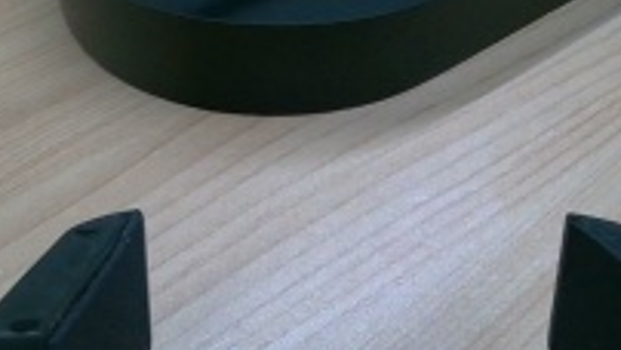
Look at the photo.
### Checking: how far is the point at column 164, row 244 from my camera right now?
Around 0.161 metres.

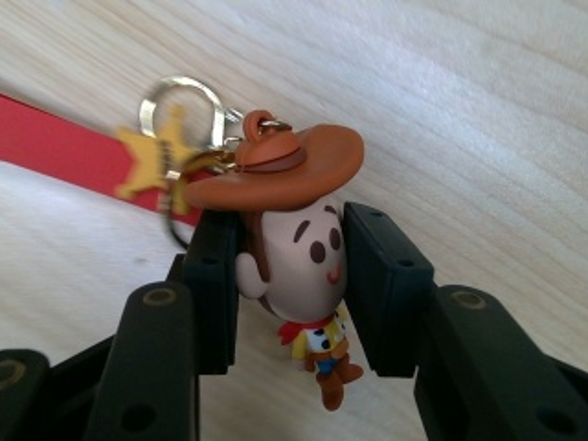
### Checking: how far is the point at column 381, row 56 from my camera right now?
Around 0.120 metres.

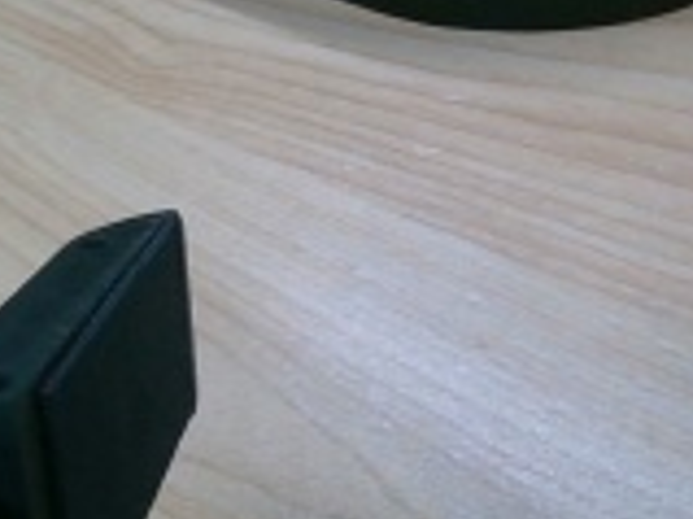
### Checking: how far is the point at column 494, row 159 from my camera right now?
Around 0.174 metres.

